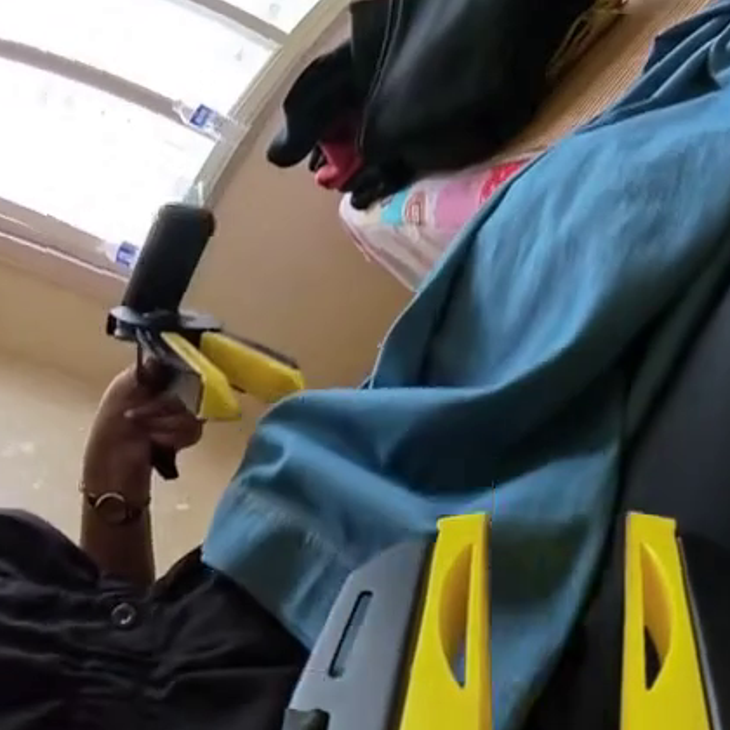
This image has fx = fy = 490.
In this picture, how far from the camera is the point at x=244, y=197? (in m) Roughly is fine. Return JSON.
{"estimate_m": 1.82}

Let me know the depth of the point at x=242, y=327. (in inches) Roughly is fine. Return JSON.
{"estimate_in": 76}

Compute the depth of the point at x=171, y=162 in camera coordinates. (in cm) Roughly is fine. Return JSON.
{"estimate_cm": 189}

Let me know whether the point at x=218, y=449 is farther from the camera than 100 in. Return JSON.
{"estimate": false}

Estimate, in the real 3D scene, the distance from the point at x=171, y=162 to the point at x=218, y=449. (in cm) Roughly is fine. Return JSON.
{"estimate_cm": 112}

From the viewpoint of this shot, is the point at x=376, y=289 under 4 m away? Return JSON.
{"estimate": true}

